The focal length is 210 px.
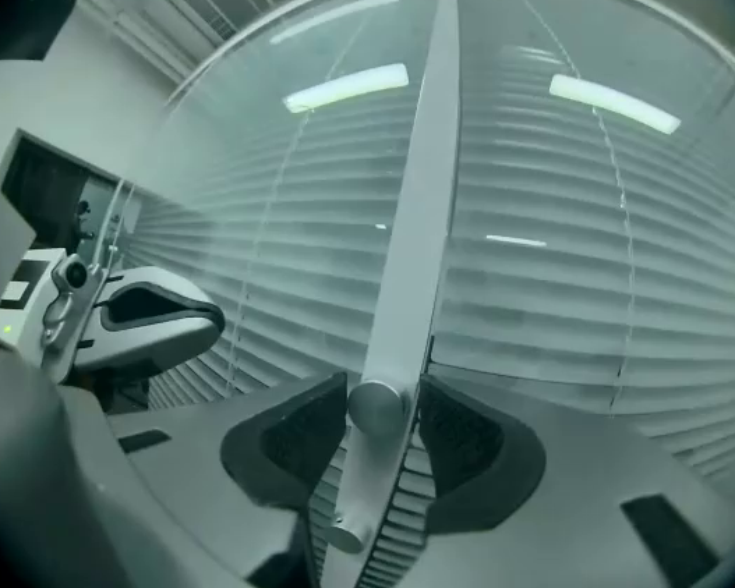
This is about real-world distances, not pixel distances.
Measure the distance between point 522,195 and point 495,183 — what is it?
0.030 m

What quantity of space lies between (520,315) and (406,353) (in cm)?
12.0

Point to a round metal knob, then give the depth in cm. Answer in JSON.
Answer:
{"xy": [380, 408], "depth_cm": 10.3}

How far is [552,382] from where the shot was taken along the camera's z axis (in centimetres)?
13.8

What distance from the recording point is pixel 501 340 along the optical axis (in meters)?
0.161

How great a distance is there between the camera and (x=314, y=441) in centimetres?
7.7

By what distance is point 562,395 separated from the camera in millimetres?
131

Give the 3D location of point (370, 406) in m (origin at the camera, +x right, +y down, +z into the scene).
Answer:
(0.001, 0.059, 0.104)

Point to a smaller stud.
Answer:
(346, 532)

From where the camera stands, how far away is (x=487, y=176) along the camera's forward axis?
18.2cm

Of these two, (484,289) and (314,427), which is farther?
(484,289)

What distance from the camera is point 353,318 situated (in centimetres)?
23.0

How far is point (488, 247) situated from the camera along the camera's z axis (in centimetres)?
17.5

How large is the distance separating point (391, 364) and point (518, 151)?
25.6 centimetres

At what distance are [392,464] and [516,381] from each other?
124 millimetres

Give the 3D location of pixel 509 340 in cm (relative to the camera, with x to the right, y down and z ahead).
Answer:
(12.1, 4.2, 15.8)

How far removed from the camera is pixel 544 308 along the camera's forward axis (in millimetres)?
148
